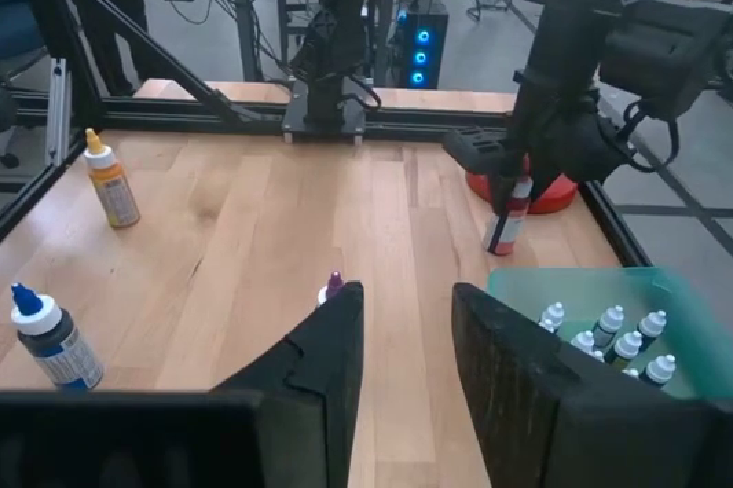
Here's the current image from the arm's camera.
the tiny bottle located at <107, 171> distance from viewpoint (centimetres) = 48.3
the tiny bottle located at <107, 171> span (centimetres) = 11.8
